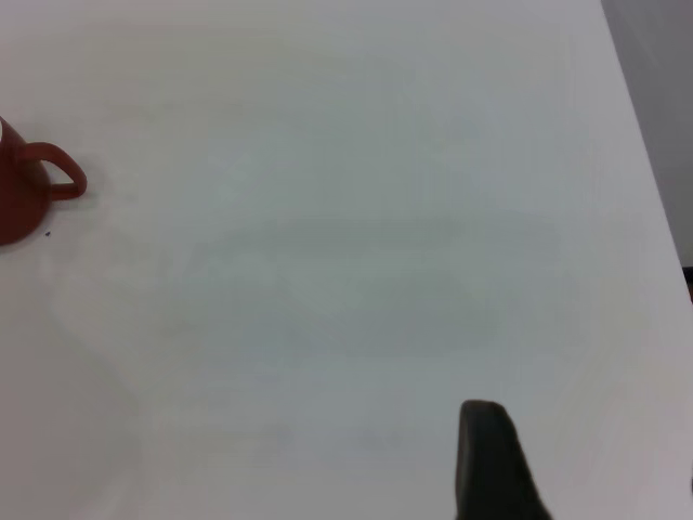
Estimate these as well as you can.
the cup @ (27, 195) depth estimate = 52.7 cm
camera depth of the point at (278, 424) = 47.9 cm
the point at (345, 389) to the cup @ (27, 195) dist = 29.4 cm
